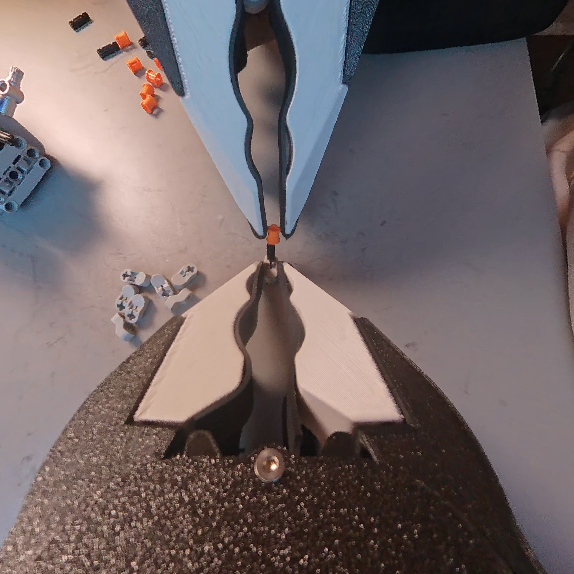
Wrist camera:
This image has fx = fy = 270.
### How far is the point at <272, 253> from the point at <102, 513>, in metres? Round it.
approx. 0.12m

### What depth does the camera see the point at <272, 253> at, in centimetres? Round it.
approx. 15cm

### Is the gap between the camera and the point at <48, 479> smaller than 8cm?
yes

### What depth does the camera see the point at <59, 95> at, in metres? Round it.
approx. 0.18m

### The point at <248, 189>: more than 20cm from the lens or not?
no

